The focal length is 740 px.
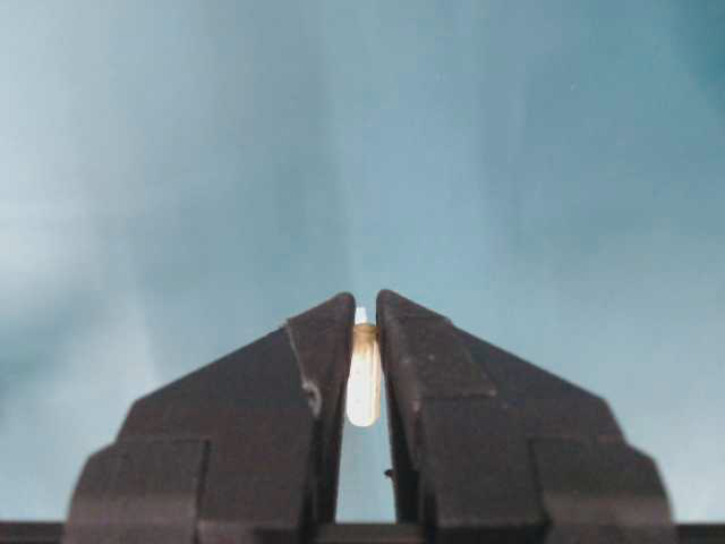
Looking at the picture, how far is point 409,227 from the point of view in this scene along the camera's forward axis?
218 millimetres

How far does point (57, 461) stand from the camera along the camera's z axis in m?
0.257

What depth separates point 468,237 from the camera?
0.714 ft

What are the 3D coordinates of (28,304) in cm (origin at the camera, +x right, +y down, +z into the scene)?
(-10.6, 0.7, 23.7)

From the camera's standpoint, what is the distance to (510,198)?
0.700 feet

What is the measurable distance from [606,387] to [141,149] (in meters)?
0.159

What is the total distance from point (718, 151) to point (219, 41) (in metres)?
0.143

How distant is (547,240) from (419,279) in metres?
0.039

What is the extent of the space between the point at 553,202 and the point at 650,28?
52 mm

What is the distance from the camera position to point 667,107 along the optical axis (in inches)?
8.02

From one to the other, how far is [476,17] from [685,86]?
6.1 centimetres

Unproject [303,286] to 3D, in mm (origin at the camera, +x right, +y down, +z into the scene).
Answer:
(-17, 1, 223)

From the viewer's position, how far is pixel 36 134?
21.5 cm

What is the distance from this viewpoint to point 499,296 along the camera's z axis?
222 mm

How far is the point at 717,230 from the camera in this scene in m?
0.214

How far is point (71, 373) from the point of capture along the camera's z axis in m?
0.244

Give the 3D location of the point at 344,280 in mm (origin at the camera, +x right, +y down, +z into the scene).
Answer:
(-4, 0, 223)

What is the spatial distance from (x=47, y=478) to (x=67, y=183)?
0.109 meters
